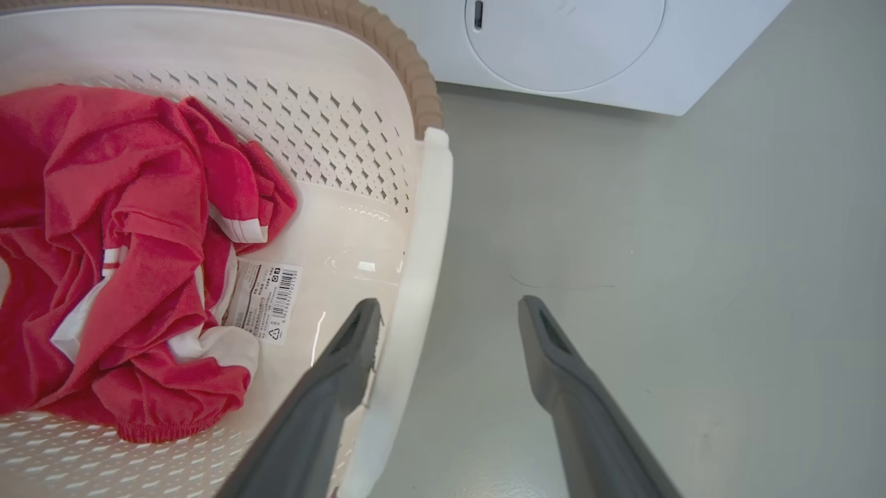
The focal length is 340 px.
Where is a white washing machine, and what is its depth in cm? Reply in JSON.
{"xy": [635, 54], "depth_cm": 19.5}
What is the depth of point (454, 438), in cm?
21.9
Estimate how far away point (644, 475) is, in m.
0.054
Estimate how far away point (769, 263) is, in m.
0.236
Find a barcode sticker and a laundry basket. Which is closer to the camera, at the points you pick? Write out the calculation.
Barcode sticker: at (266, 288), depth ~ 23.5 cm
Laundry basket: at (302, 70), depth ~ 16.5 cm
Comparison: 16.5 < 23.5
Answer: laundry basket
